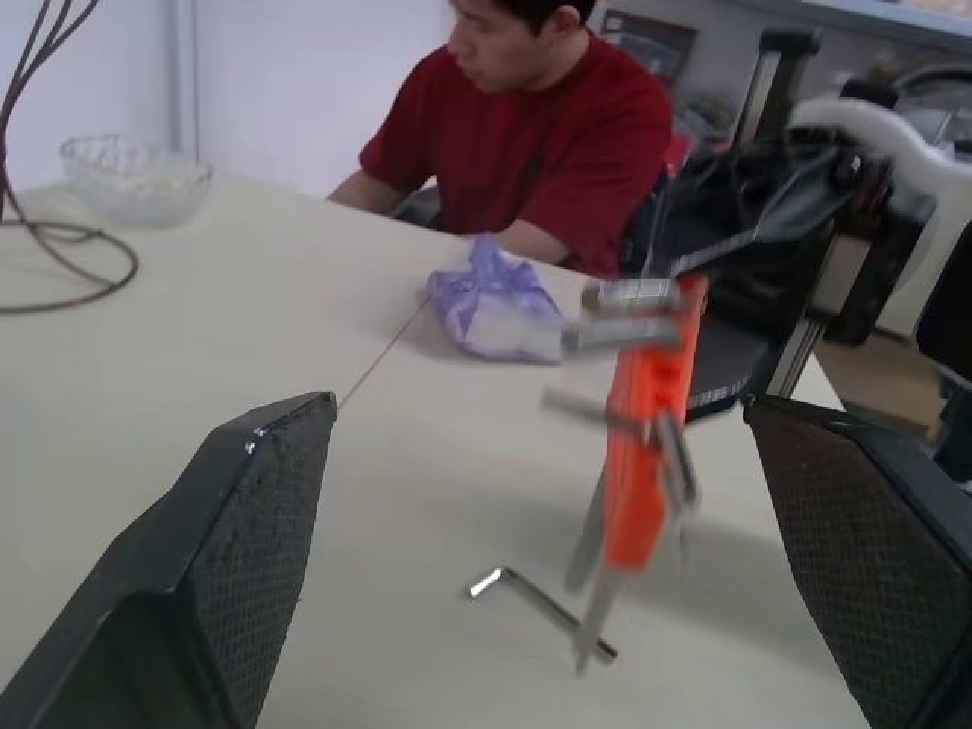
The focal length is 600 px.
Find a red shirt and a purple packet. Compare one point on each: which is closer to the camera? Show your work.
Red shirt: pixel (524, 128), depth ≈ 85.1 cm
Purple packet: pixel (494, 301), depth ≈ 44.7 cm
Comparison: 44.7 < 85.1
Closer to the camera: purple packet
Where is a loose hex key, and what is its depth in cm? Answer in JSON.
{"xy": [535, 597], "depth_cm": 27.9}
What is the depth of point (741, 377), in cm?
15.2
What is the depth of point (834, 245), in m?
0.142
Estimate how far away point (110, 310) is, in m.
0.417
